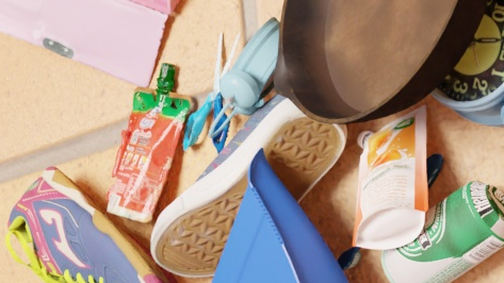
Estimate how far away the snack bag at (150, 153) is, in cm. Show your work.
Edge pixels: (176, 66), (124, 219)
True size parallel to the image plane ≈ 15.8 cm
Size in the image = √((176 - 124)² + (219 - 66)²) = 162 px
Focal length ≈ 980 px
Depth = focal length × true size / size in the image = 980 × 15.8 / 162 = 95.6 cm
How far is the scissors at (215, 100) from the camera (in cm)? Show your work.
Edge pixels: (239, 33), (215, 150)
True size parallel to the image plane ≈ 11.1 cm
Size in the image = √((239 - 215)² + (150 - 33)²) = 119 px
Depth = focal length × true size / size in the image = 980 × 11.1 / 119 = 91.4 cm
